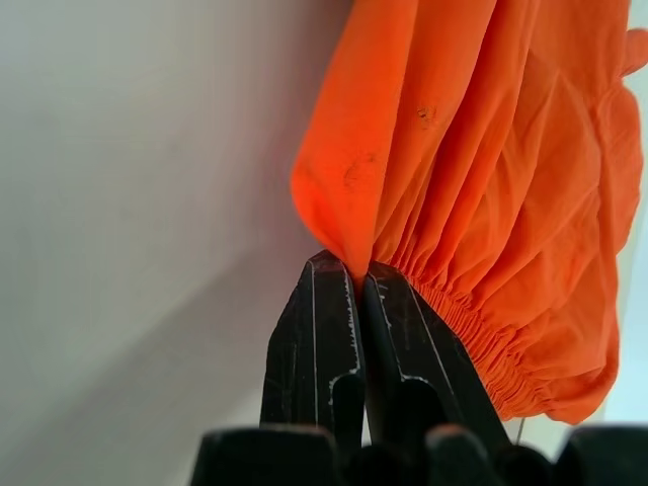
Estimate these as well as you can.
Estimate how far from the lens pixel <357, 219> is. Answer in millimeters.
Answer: 82
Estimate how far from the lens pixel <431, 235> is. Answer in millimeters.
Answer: 109
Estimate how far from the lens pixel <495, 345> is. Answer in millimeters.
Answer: 142
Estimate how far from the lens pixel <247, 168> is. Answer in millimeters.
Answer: 101
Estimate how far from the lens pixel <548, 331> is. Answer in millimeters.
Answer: 158
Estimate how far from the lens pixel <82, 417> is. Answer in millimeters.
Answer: 84
